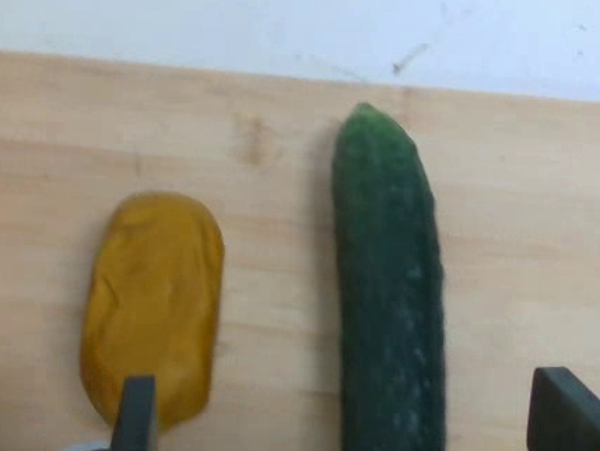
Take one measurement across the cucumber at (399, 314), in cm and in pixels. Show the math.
True span ≈ 3.6 cm
Opposite edges: (342, 317), (442, 313)
Apparent span = sqrt((442 - 342)^2 + (317 - 313)^2) = 100 px
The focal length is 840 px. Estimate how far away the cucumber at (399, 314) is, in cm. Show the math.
Depth = focal length * true span / apparent span = 840 * 3.6 / 100 = 30.2 cm
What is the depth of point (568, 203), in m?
0.351
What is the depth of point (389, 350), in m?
0.299
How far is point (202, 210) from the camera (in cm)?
31.3
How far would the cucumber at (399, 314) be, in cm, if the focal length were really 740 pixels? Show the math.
Depth = focal length * true span / apparent span = 740 * 3.6 / 100 = 26.6 cm
